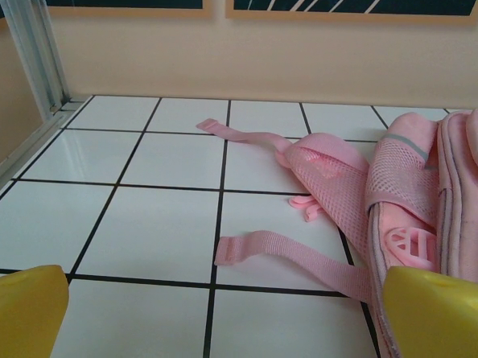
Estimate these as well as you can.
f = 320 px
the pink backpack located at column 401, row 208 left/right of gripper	right
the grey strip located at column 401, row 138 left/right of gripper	right
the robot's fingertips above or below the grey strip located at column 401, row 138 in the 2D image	below
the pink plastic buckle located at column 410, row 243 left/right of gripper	right
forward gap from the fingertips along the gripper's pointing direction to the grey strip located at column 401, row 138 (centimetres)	20
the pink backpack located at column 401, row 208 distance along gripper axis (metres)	0.12
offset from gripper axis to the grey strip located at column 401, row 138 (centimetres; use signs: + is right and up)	16, -3
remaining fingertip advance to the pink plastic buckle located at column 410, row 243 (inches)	3
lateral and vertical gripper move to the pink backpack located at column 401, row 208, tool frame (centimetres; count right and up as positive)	13, -5
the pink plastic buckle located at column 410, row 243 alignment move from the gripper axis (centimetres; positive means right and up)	12, -6
